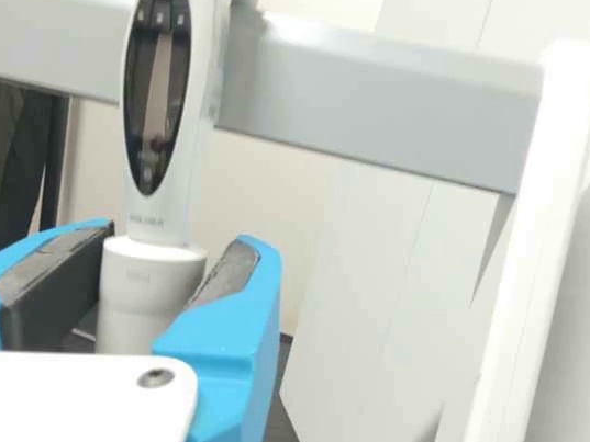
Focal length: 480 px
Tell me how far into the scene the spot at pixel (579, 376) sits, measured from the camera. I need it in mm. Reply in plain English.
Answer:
The depth of the spot at pixel (579, 376) is 210mm.
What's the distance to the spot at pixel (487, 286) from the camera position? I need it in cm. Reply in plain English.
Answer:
From where the picture was taken, the spot at pixel (487, 286) is about 18.7cm away.
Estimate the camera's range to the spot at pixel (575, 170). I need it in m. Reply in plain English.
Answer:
The distance from the camera to the spot at pixel (575, 170) is 0.170m.
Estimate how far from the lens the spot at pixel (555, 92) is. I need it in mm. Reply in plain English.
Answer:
The spot at pixel (555, 92) lies at roughly 173mm from the camera.
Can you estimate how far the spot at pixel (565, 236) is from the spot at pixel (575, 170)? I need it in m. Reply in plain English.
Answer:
The distance separating the spot at pixel (575, 170) and the spot at pixel (565, 236) is roughly 0.024m.
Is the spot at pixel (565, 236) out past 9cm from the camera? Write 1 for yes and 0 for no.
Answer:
1
